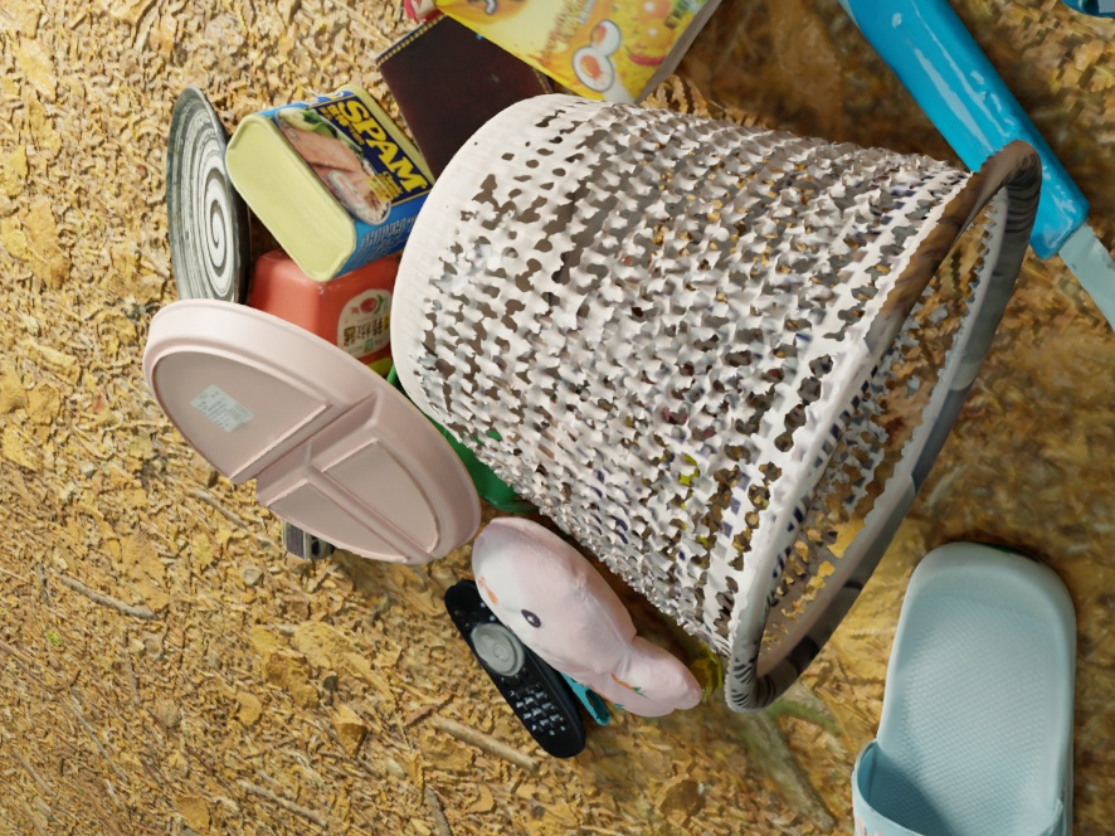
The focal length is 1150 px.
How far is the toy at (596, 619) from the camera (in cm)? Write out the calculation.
Edge pixels: (486, 524), (667, 715)
Real size ~ 15.6 cm
Size in pixels = sqrt((667 - 486)**2 + (715 - 524)**2) = 263 px
Distance = focal length * real size / size in pixels = 1150 * 15.6 / 263 = 68.2 cm
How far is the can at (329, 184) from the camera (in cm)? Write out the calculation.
Edge pixels: (275, 107), (395, 253)
Real size ~ 10.7 cm
Size in pixels = sqrt((395 - 275)**2 + (253 - 107)**2) = 189 px
Distance = focal length * real size / size in pixels = 1150 * 10.7 / 189 = 65.1 cm
